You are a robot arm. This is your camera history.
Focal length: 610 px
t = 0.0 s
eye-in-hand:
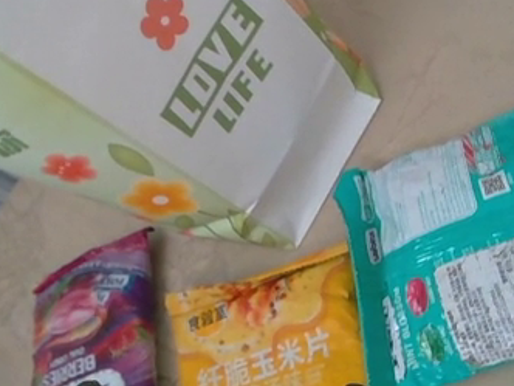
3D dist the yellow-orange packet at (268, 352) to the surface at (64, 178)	14.8 centimetres
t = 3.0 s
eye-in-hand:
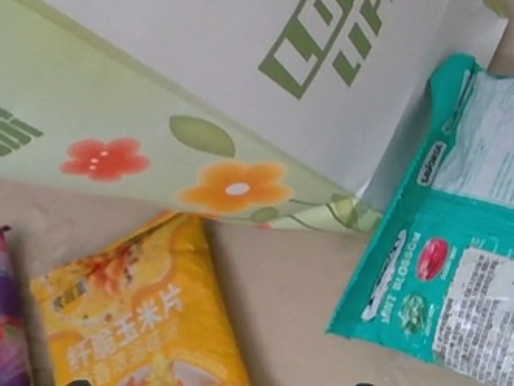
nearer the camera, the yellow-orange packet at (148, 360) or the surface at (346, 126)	the surface at (346, 126)
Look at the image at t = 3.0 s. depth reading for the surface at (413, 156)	26.5 centimetres
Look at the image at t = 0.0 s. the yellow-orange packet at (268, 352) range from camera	34.5 centimetres
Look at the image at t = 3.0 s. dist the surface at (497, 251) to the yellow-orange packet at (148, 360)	19.0 centimetres
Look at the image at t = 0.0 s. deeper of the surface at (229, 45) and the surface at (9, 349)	the surface at (9, 349)
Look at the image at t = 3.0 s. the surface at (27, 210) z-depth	46.0 centimetres
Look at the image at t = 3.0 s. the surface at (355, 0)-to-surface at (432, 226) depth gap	4.5 centimetres
